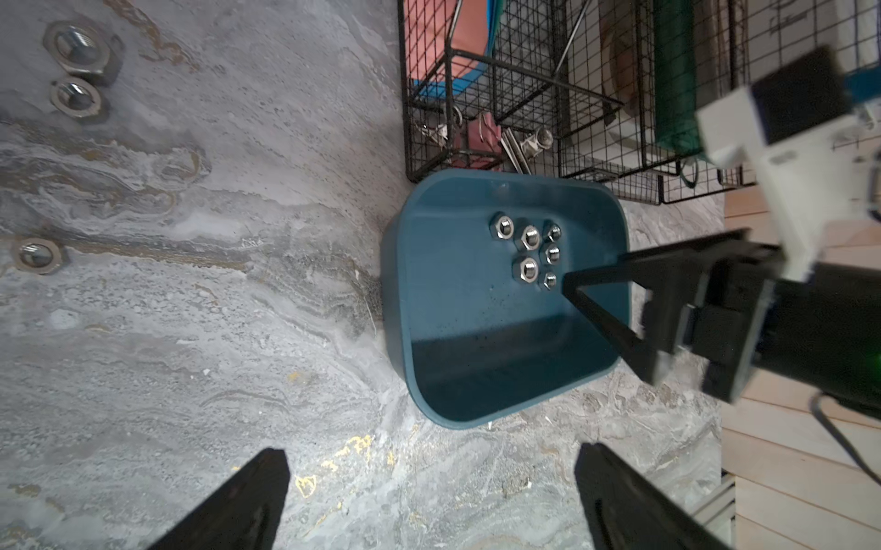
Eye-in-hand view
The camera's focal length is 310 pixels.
Looking at the image, is the small silver nut located at (503, 224) to the left or to the right of the gripper's fingertips? -> right
gripper close to the shiny nut located at (549, 250): should it move right or left to back off? -> left
If the gripper were moved 52 centimetres forward, would its fingertips pass beyond the small silver nut located at (503, 224)? -> yes
